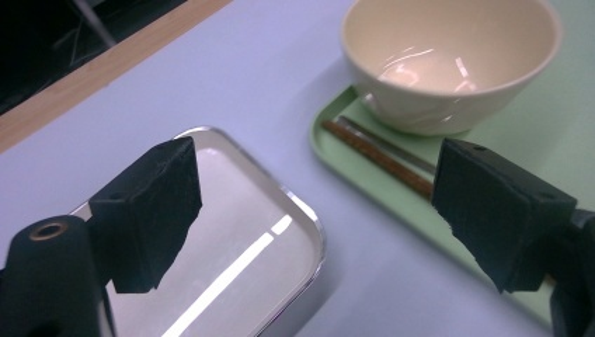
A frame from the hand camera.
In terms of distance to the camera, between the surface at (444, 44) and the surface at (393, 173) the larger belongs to the surface at (444, 44).
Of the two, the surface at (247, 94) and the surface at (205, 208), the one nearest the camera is the surface at (205, 208).
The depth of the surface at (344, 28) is 19.5 centimeters.
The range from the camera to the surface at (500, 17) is 20.5 centimeters.
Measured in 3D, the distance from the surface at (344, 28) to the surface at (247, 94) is 11.3 centimeters.
